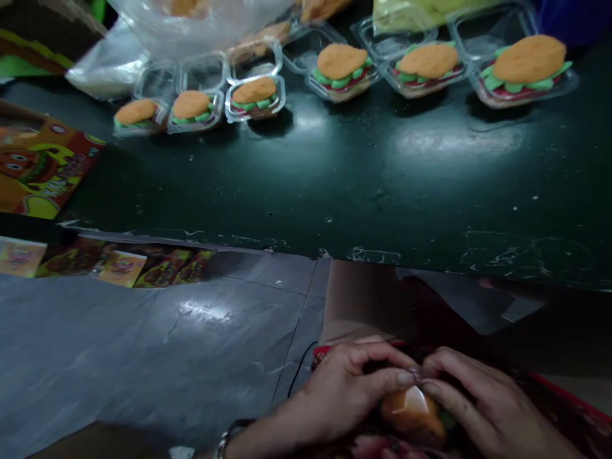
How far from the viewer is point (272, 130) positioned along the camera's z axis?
32.8 cm

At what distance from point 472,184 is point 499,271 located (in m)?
0.12

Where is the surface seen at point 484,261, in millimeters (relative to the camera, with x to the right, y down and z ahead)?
(167, 40, 169)

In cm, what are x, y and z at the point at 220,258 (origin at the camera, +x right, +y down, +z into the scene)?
(-47.3, 21.9, 121.7)

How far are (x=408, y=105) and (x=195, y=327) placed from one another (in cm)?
142.7

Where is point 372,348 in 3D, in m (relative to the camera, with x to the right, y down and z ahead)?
(0.064, 0.151, 0.184)

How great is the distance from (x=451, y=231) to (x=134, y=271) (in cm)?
113.9

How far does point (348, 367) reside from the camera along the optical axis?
0.565 ft

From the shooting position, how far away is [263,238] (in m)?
0.25

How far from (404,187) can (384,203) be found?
3.3 centimetres

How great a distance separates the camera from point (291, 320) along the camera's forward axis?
94.5 centimetres

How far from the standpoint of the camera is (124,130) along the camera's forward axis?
34.7cm

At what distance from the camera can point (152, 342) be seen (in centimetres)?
118.1

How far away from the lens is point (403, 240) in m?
0.20

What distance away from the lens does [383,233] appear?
0.21 m

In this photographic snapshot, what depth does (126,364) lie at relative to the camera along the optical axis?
120.6 centimetres
